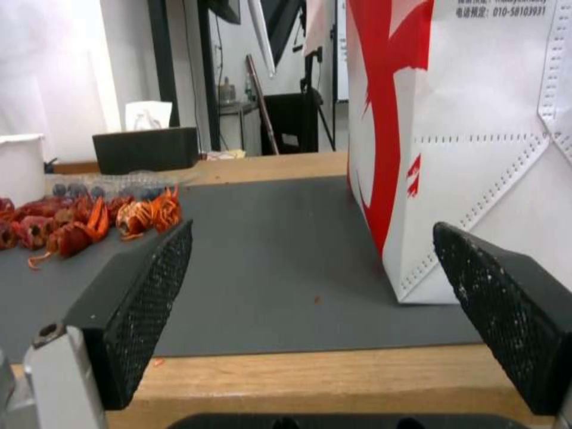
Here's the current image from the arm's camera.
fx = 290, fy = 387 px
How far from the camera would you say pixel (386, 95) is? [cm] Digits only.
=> 22.1
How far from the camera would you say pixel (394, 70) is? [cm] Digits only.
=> 20.6
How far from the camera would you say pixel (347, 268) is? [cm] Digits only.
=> 27.7
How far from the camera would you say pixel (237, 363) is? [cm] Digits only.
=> 18.7
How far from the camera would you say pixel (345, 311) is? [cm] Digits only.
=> 22.3
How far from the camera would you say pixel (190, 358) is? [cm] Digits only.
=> 19.5
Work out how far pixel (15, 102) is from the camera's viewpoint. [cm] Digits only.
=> 79.8
